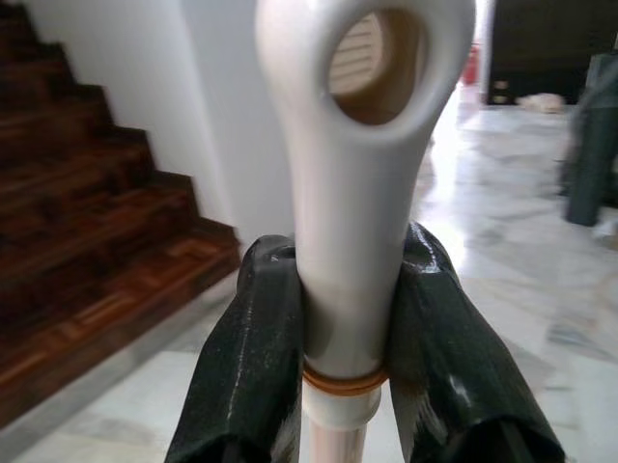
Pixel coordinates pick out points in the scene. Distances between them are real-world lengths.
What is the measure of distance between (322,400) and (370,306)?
34 millimetres

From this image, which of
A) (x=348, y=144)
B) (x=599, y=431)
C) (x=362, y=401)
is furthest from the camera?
(x=599, y=431)

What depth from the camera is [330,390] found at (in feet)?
0.293

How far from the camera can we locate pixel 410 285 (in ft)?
0.232

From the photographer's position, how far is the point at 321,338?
81 millimetres

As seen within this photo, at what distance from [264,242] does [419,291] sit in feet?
0.111

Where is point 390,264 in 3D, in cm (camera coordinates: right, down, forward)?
(1.4, 0.7, 7.1)

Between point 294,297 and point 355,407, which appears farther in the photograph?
point 355,407

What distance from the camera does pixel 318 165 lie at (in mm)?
62

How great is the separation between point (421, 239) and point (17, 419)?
3.731 feet

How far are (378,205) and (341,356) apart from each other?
0.036 metres

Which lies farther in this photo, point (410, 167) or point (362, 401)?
point (362, 401)

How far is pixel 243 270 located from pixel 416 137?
40 millimetres

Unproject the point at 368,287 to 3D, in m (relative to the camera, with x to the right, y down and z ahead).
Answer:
(0.010, 0.011, 0.072)

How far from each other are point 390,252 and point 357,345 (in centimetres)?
2.3

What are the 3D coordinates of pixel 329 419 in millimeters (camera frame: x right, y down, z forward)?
(4, 49, 100)

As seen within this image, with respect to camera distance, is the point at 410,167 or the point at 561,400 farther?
the point at 561,400

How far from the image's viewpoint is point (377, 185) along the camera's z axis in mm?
62

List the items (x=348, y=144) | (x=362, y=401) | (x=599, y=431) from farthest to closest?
(x=599, y=431), (x=362, y=401), (x=348, y=144)

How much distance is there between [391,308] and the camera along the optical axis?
7.9 cm

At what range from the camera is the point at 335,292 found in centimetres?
7.3

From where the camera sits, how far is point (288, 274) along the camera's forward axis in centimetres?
7.2

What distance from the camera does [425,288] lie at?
6.8 centimetres
